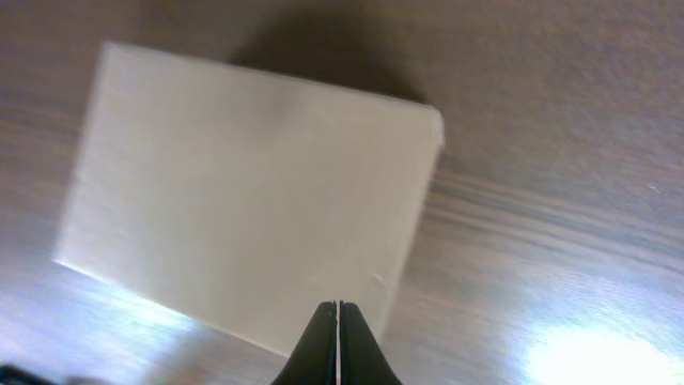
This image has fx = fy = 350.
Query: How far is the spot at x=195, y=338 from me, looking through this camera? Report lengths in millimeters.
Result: 347 mm
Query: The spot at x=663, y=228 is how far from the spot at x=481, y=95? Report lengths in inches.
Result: 5.8 in
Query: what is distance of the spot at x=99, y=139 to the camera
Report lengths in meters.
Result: 0.205 m
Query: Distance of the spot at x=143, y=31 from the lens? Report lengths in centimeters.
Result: 30.8 cm
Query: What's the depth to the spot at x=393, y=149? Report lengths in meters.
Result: 0.164 m
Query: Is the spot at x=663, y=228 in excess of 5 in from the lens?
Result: yes
